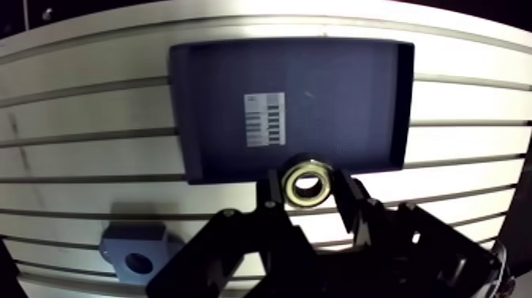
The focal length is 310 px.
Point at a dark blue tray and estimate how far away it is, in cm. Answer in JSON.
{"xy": [214, 95], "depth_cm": 26.6}
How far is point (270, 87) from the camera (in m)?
0.265
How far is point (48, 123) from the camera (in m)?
0.274
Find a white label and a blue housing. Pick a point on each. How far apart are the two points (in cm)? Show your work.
White label: at (264, 119), depth ≈ 27.6 cm
Blue housing: at (134, 253), depth ≈ 32.0 cm
Offset in the image plane ≈ 20.8 cm
Depth offset = 32.0 - 27.6 = 4.4 cm
Distance = √(offset in the image plane² + depth offset²) = √(20.8² + 4.4²) = 21.3 cm
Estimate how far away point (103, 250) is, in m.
0.331
